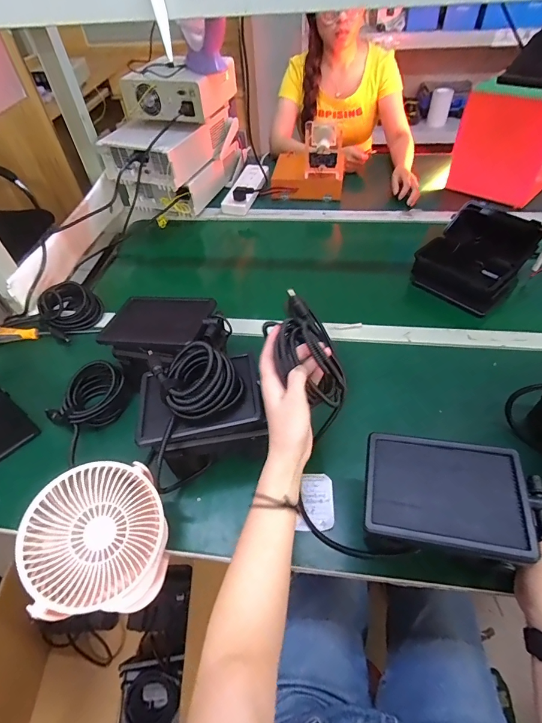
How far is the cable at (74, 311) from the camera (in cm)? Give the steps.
Edge pixels: (38, 310), (104, 310)
True size ~ 14.0 cm
Size in the image = 104 - 38 = 66 px
Focal length ~ 370 px
Depth = focal length * true size / size in the image = 370 * 14.0 / 66 = 78.5 cm
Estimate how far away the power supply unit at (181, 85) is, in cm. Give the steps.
Edge pixels: (120, 90), (236, 89)
True size ~ 30.3 cm
Size in the image = sqrt((236 - 120)**2 + (90 - 89)**2) = 116 px
Depth = focal length * true size / size in the image = 370 * 30.3 / 116 = 96.6 cm
